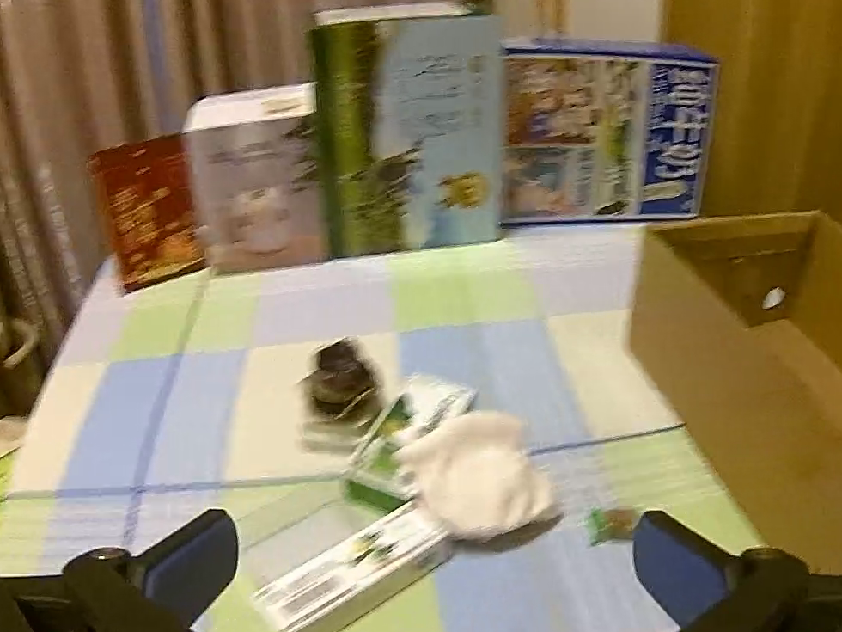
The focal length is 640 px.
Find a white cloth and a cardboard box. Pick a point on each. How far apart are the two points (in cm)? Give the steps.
White cloth: at (475, 474), depth ≈ 40.7 cm
Cardboard box: at (828, 431), depth ≈ 31.9 cm
Gap in the image plane ≈ 20.3 cm
Depth gap = 40.7 - 31.9 = 8.8 cm
Straight-line distance = √(gap in the image plane² + depth gap²) = √(20.3² + 8.8²) = 22.1 cm
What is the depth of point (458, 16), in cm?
57.3
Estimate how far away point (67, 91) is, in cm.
129.2
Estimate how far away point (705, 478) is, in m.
0.456
